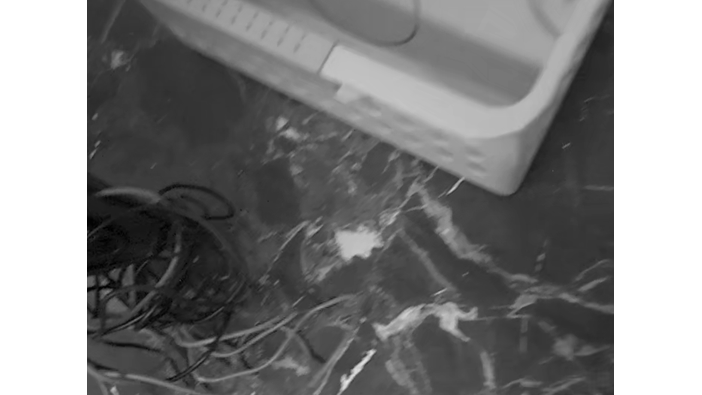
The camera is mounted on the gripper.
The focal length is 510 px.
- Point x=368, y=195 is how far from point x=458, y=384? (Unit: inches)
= 3.4
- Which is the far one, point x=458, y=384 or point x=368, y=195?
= point x=368, y=195
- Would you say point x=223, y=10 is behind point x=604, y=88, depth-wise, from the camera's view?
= no
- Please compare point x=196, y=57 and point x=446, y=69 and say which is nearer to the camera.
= point x=446, y=69
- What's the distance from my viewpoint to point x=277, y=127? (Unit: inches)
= 10.2
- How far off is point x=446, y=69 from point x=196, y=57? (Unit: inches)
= 5.3
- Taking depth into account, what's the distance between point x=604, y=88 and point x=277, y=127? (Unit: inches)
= 6.1
